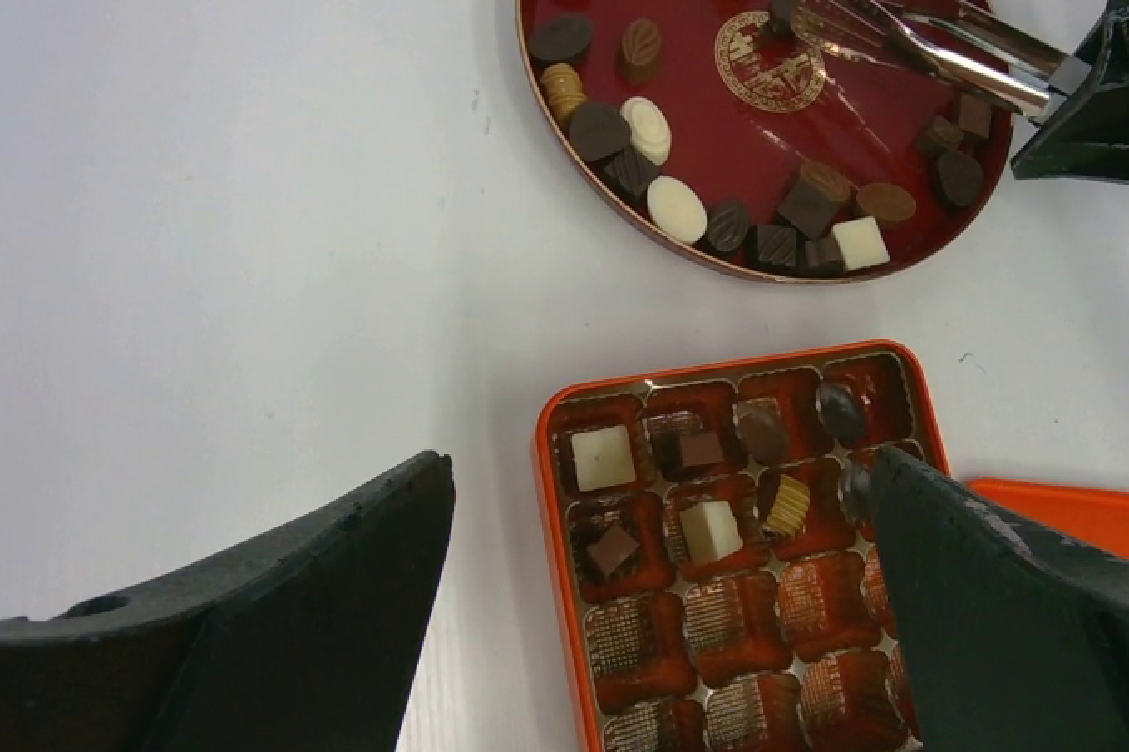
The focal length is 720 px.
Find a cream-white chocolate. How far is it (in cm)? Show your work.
Position in the image: (639, 110)
Edge pixels: (636, 97), (661, 163)
Span in the image = √((661 - 636)² + (163 - 97)²) = 71 px
True span ≈ 3.8 cm
Distance from the camera = focal length · true span / span in the image = 720 · 3.8 / 71 = 38.5 cm
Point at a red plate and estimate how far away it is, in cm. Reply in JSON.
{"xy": [855, 112], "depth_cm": 43.4}
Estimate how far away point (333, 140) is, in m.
0.360
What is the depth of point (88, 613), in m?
0.074
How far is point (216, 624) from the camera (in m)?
0.070
